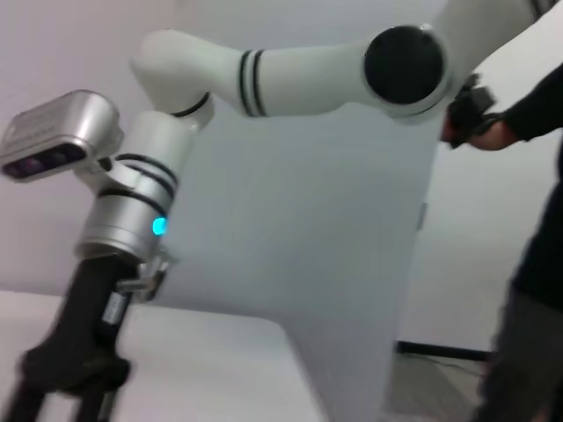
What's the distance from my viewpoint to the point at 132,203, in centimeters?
Roughly 40.5 centimeters
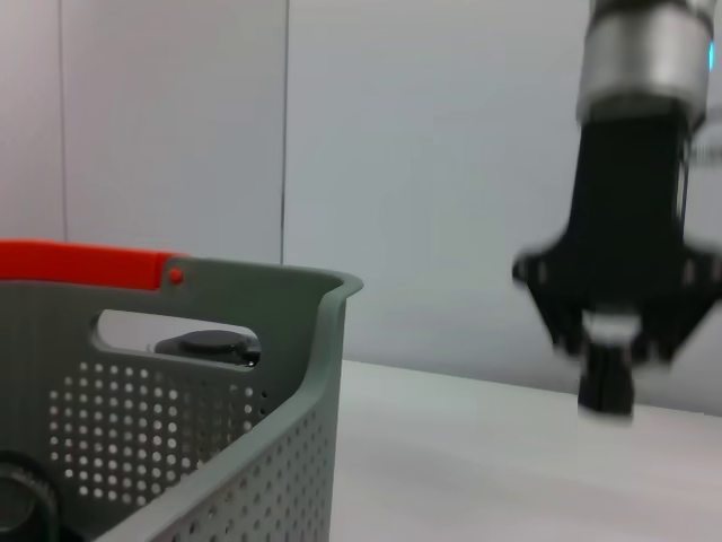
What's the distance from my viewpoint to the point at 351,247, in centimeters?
Roughly 85.5 centimeters
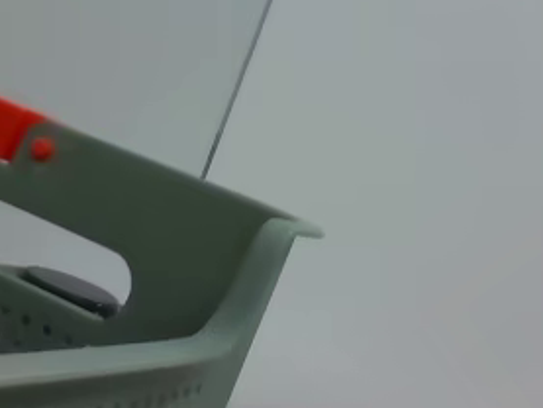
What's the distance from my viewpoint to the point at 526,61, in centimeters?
Roughly 85.5 centimeters
